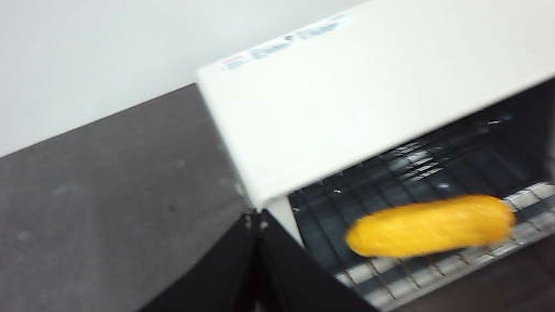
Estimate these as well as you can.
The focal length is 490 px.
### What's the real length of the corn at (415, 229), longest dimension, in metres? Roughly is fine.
0.14 m

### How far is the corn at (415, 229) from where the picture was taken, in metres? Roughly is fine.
0.41 m

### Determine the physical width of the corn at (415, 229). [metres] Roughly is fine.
0.04 m

